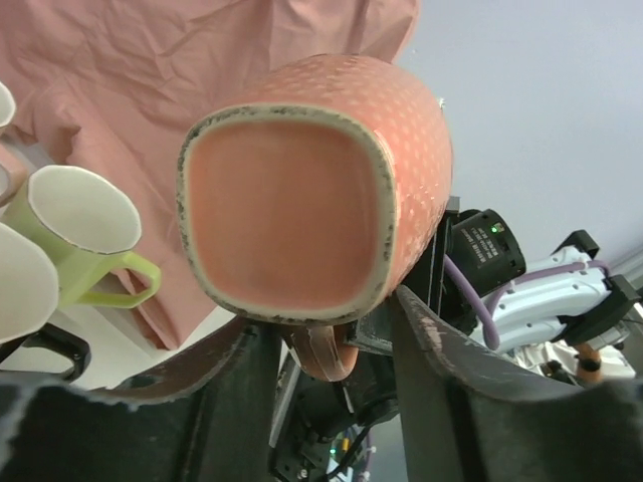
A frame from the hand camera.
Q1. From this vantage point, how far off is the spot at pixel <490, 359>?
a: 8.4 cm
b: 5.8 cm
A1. a

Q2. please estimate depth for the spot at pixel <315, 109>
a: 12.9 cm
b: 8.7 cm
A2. b

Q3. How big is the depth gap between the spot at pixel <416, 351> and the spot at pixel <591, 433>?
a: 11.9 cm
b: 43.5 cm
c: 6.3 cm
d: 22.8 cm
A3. c

